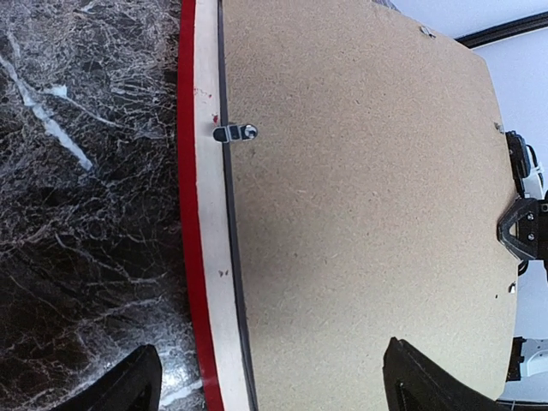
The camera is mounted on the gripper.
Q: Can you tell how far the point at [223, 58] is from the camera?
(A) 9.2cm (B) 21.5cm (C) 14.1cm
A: (C)
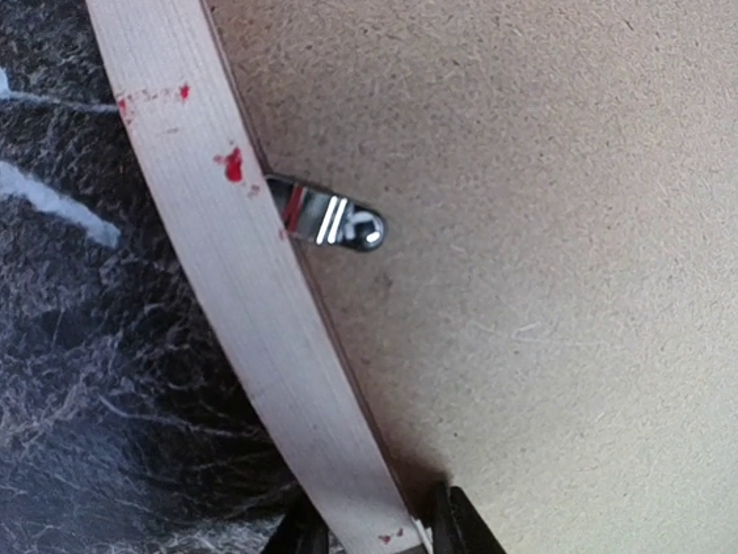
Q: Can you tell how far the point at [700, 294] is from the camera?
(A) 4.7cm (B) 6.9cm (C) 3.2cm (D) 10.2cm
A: (D)
